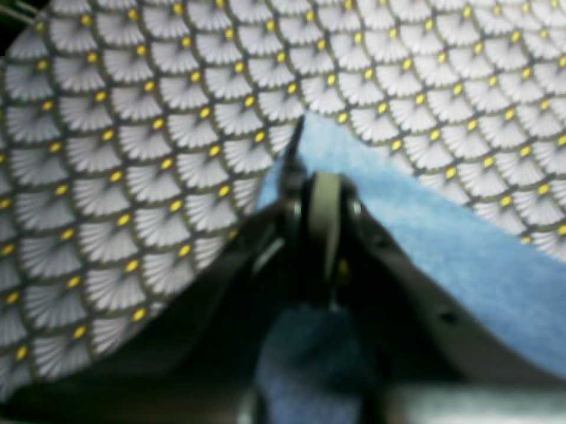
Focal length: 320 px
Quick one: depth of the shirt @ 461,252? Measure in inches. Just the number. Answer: 6.8
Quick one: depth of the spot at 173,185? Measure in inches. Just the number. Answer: 7.8
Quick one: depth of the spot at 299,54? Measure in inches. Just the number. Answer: 8.8
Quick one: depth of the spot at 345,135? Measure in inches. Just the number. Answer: 8.1
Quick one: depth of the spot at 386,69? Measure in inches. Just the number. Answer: 8.7
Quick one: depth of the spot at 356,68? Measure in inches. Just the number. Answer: 8.7
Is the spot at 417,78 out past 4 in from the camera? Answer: Yes
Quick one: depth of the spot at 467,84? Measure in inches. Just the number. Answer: 8.5
